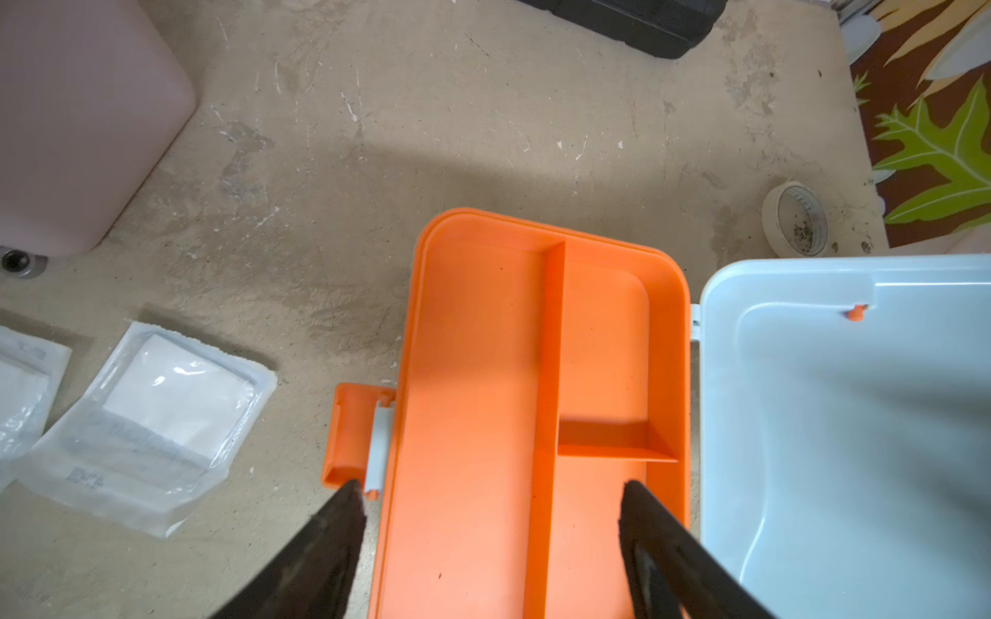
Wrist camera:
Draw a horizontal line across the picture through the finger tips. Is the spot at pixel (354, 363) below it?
No.
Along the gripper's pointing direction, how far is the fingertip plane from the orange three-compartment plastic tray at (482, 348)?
93 mm.
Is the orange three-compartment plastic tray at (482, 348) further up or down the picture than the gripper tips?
Up.
